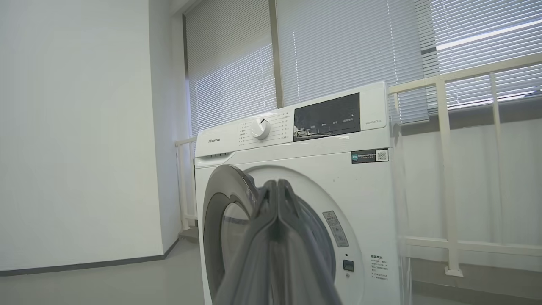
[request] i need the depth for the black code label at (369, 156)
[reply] 38.7 centimetres
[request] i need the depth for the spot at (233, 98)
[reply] 184.7 centimetres
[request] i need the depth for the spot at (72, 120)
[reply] 141.6 centimetres
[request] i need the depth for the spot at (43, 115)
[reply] 134.9 centimetres
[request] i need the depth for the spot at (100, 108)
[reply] 149.4 centimetres
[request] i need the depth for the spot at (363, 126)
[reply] 39.7 centimetres
